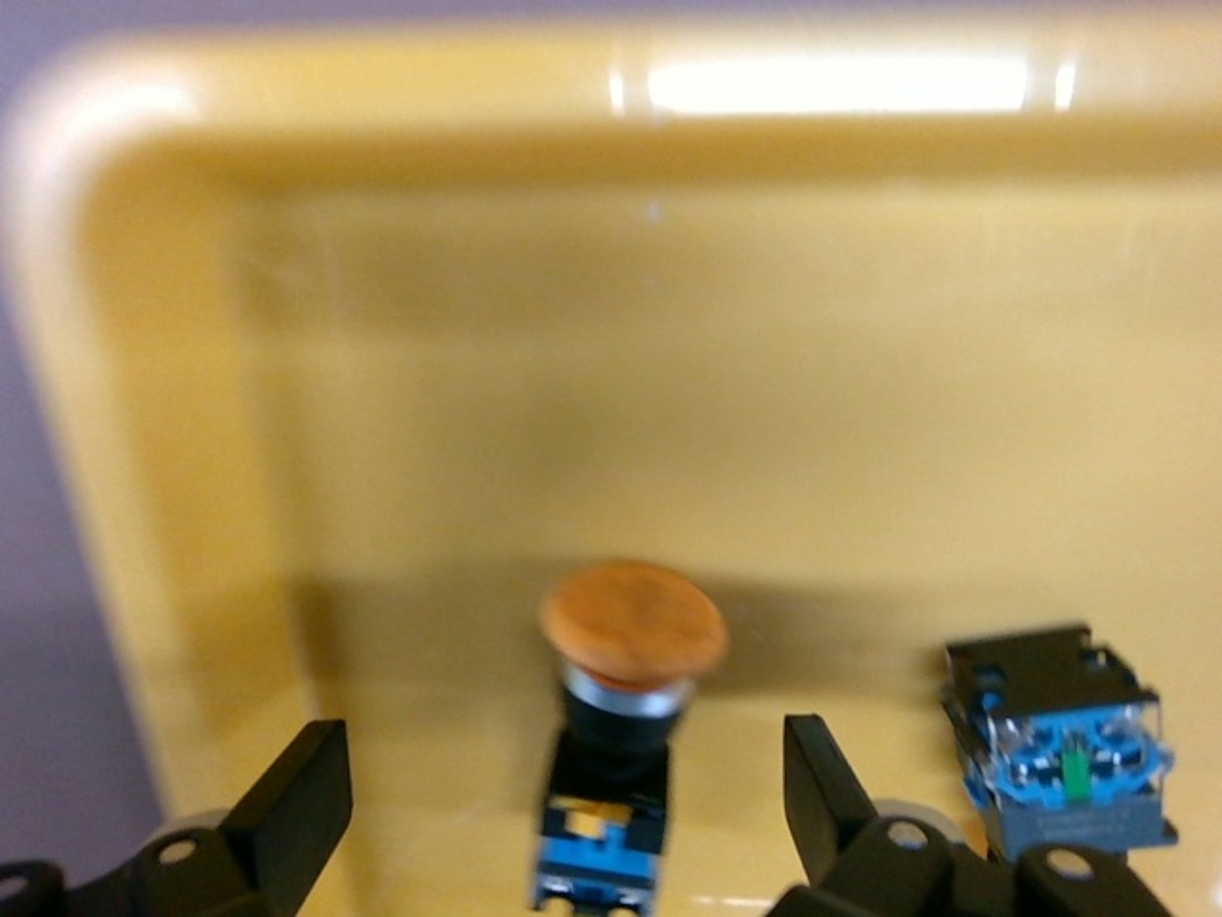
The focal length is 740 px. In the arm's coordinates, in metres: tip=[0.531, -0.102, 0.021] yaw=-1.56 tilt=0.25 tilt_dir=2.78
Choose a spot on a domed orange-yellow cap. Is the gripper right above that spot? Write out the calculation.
Domed orange-yellow cap: at (631, 621)
Where the gripper would land: (566, 730)
Error right in the image ≈ 0.014 m
Error up in the image ≈ 0.026 m
Image right, in the arm's axes = (cos(yaw), sin(yaw)) = (cos(-1.56), sin(-1.56)) = (0.011, -1.000)
Image up, in the arm's axes = (-sin(yaw), cos(yaw)) = (1.000, 0.011)
Move = error right × image right + error up × image up = 0.014 × (0.011, -1.000) + 0.026 × (1.000, 0.011) = (0.026, -0.014) m
Goal = tip + move = (0.531, -0.102) + (0.026, -0.014) = (0.557, -0.116) m
Distance to move = √(0.026² + (-0.014)²) = 0.030 m
Lined up (within 0.02 m)? 0.030 ≥ 0.02, so no
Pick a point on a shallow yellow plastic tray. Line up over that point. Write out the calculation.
Shallow yellow plastic tray: at (825, 316)
Where the gripper would land: (566, 730)
Error right in the image ≈ 0.053 m
Error up in the image ≈ 0.087 m
Image right, in the arm's axes = (cos(yaw), sin(yaw)) = (cos(-1.56), sin(-1.56)) = (0.011, -1.000)
Image up, in the arm's axes = (-sin(yaw), cos(yaw)) = (1.000, 0.011)
Move = error right × image right + error up × image up = 0.053 × (0.011, -1.000) + 0.087 × (1.000, 0.011) = (0.088, -0.052) m
Goal = tip + move = (0.531, -0.102) + (0.088, -0.052) = (0.619, -0.154) m
Distance to move = √(0.088² + (-0.052)²) = 0.102 m
Lined up before moving (within 0.02 m)? 0.102 ≥ 0.02, so no
